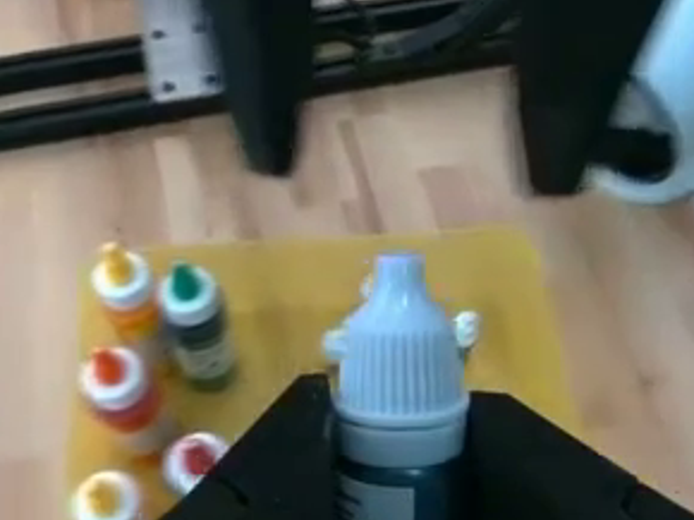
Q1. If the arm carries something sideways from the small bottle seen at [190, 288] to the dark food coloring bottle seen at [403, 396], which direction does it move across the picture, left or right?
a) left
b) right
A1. b)

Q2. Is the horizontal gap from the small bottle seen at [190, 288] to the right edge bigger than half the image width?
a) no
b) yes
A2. b)

